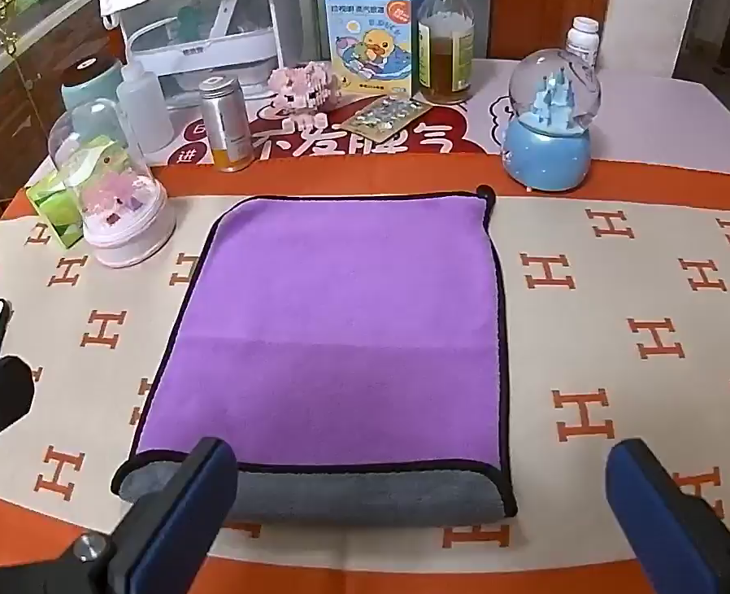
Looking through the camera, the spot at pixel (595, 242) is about 0.46 m away.
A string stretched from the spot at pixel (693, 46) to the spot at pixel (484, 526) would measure 3.65 m.
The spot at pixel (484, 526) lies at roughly 0.31 m from the camera.
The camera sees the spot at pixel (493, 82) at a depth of 0.69 m.
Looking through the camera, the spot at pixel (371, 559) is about 0.30 m away.
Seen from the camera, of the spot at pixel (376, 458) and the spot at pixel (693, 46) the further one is the spot at pixel (693, 46).
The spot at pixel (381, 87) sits 0.67 m from the camera.
